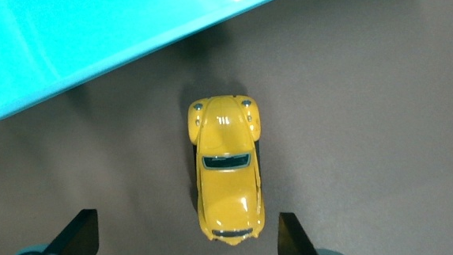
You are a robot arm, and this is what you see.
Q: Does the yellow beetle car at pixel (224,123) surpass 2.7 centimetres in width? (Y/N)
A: Y
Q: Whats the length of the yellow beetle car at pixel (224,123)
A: Roughly 9.9 centimetres.
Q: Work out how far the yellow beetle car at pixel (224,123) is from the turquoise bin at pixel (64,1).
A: approx 13.6 centimetres
